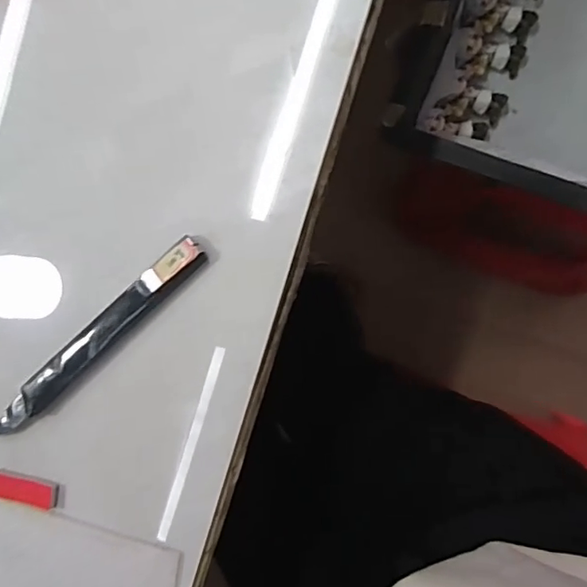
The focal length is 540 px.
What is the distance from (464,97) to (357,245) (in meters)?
0.420

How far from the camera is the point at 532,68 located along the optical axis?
19.51 inches

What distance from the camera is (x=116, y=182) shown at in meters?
0.289

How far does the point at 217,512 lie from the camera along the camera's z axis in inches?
10.73

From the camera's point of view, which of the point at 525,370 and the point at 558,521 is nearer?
the point at 558,521

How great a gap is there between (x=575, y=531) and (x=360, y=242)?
0.567 meters

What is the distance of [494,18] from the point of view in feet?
1.581

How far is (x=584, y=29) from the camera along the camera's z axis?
0.490 meters

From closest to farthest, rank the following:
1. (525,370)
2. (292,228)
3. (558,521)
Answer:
1. (292,228)
2. (558,521)
3. (525,370)

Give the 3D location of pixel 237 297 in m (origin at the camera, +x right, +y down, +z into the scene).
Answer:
(-0.027, 0.002, 0.267)

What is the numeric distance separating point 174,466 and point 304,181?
0.156 meters

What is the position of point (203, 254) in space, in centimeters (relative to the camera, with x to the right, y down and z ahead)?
(-4.4, -1.9, 27.0)

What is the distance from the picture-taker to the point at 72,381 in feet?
0.918

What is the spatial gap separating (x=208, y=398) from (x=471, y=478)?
0.858 ft

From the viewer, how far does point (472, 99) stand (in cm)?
48.3

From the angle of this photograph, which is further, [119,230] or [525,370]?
[525,370]

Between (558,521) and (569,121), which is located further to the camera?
(569,121)

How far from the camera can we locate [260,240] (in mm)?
265

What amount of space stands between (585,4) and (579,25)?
1.6 centimetres

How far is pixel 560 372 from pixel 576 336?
0.070 metres

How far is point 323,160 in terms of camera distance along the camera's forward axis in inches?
10.43

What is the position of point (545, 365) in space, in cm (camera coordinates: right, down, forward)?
(44.4, 12.7, 93.3)

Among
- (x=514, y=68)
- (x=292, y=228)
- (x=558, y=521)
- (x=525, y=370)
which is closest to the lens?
(x=292, y=228)
